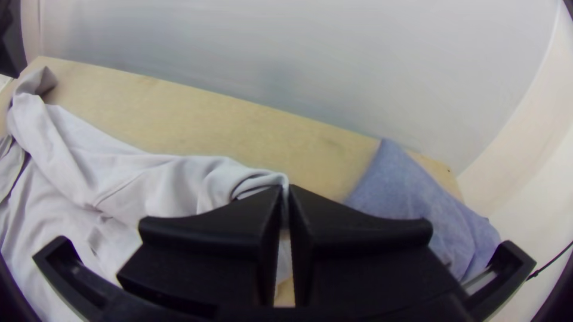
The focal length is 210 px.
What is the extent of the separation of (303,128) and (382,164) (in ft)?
0.399

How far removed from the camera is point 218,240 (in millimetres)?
36

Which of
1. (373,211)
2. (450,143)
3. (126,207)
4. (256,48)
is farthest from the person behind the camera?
(450,143)

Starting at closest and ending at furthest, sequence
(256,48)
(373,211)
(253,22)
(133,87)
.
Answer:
1. (373,211)
2. (133,87)
3. (253,22)
4. (256,48)

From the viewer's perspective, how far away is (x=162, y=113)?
23.4 centimetres

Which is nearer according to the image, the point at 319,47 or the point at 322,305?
the point at 322,305

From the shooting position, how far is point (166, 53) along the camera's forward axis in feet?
1.229

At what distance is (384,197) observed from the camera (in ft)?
0.658

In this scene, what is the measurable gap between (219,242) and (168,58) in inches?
18.67

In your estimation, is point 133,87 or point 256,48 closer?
point 133,87

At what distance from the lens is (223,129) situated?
0.248 metres

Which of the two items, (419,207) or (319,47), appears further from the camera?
(319,47)

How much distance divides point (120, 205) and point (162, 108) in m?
0.154

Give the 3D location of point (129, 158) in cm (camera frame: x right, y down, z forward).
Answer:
(-14.8, 2.1, 15.0)

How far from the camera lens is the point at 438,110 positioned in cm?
40.4

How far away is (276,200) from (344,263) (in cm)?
4.5

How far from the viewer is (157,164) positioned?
0.152 metres

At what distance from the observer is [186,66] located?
0.396m

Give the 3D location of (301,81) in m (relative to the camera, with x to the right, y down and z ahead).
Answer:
(0.030, -0.112, 0.404)

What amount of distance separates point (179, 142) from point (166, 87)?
119 millimetres

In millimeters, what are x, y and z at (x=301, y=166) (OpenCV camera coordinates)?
(17, 35, 245)

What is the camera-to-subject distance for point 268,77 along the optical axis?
406 mm

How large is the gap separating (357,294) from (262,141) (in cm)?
23.3
